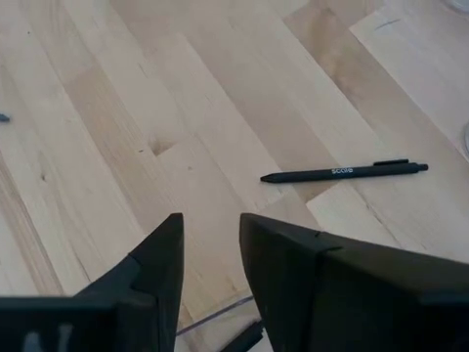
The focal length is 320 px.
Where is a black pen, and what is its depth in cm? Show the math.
Position in the image: (390, 167)
Endpoints: (261, 179), (427, 164)
Apparent span = sqrt((427 - 261)^2 + (179 - 164)^2) = 167 px
Actual span ≈ 14.6 cm
Distance from the camera = focal length * actual span / apparent span = 320 * 14.6 / 167 = 28.0 cm
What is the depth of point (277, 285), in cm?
8.4
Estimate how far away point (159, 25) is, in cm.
35.3
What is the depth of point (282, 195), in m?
0.297
